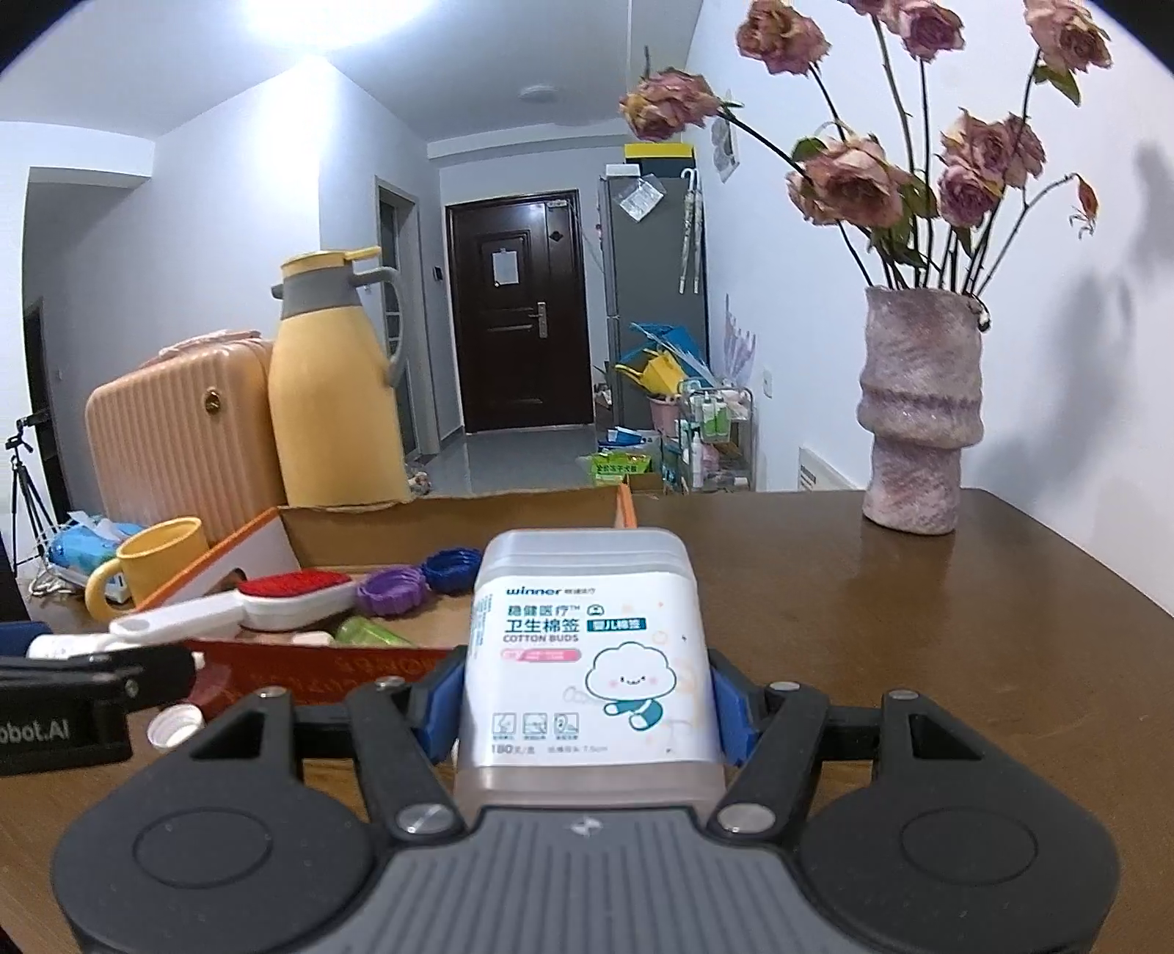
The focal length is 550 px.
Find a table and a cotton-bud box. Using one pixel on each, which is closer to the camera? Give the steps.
Table: at (919, 631), depth ~ 32.7 cm
Cotton-bud box: at (587, 646), depth ~ 11.8 cm
Comparison: 11.8 < 32.7
Closer to the camera: cotton-bud box
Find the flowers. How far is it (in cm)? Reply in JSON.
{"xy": [873, 175], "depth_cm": 26.1}
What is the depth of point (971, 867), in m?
0.039
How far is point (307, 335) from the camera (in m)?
0.465
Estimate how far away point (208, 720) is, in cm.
26.6
